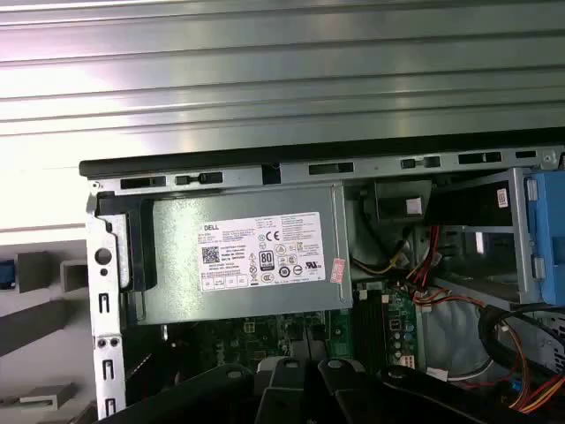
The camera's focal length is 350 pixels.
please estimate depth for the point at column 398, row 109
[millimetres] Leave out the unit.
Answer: 378
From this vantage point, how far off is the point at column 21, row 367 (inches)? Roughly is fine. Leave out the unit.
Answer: 14
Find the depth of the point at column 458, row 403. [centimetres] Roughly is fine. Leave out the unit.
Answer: 9
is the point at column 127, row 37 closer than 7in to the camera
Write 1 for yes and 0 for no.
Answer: 0
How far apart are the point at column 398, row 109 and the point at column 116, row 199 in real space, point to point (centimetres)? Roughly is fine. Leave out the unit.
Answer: 30
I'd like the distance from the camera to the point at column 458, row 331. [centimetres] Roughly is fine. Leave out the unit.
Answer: 37
